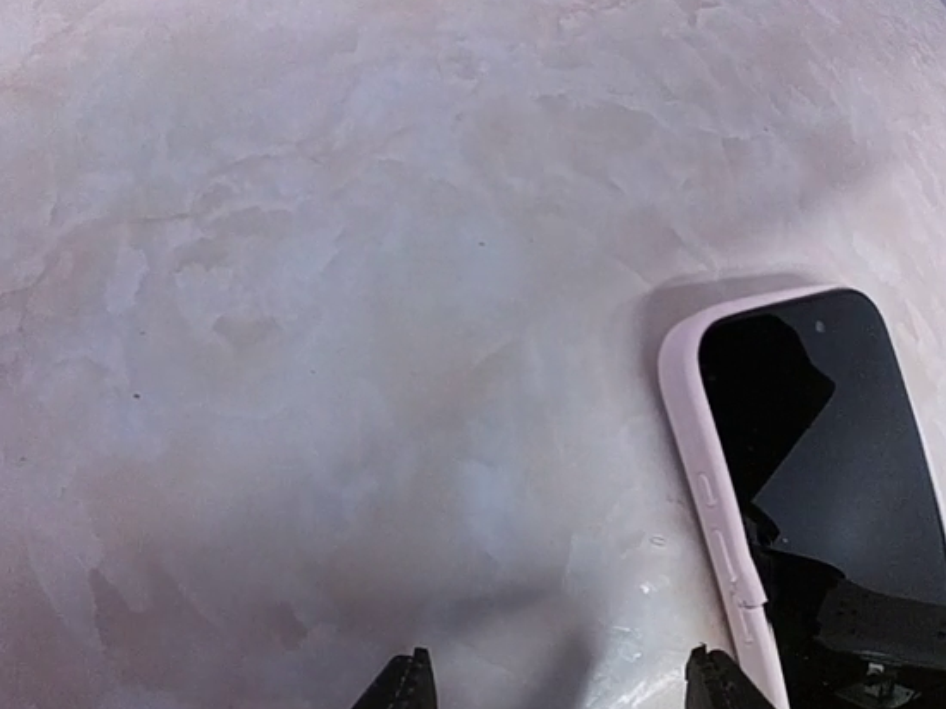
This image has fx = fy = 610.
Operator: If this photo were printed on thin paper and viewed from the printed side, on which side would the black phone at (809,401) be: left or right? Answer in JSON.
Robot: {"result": "right"}
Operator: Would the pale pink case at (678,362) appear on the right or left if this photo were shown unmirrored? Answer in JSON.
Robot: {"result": "right"}
